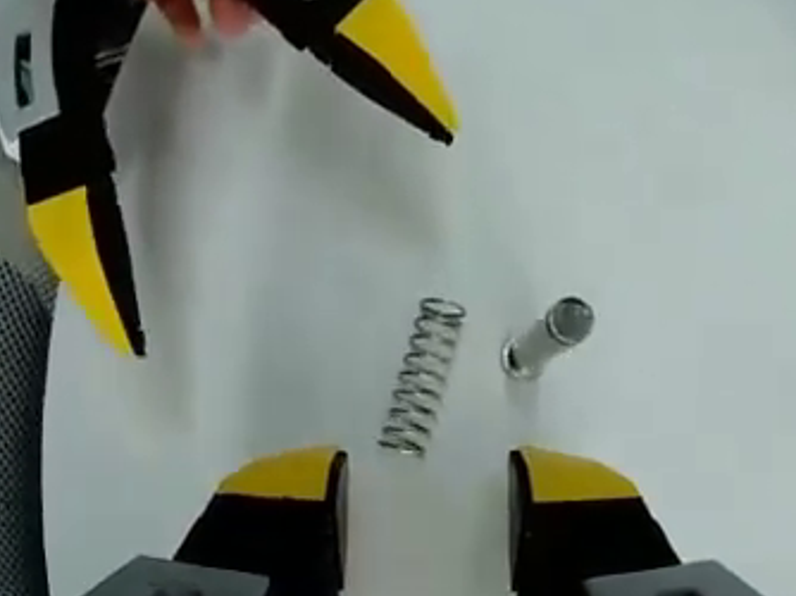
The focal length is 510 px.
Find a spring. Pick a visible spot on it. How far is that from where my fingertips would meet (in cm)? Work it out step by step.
Where the fingertips would meet: at (425, 467), depth ~ 12.5 cm
Spring: at (408, 423), depth ~ 15.8 cm
Forward = object depth - fingertip depth = 15.8 - 12.5 = 3.3 cm
Right of the fingertips ~ -0.5 cm
Down from the fingertips ~ -0.1 cm
Straight-line distance = sqrt(forward**2 + right**2 + down**2) = sqrt(3.3**2 + (-0.5)**2 + (-0.1)**2) = 3.3 cm
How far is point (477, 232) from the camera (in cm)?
18.6
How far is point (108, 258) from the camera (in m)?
0.117
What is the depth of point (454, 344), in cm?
16.9
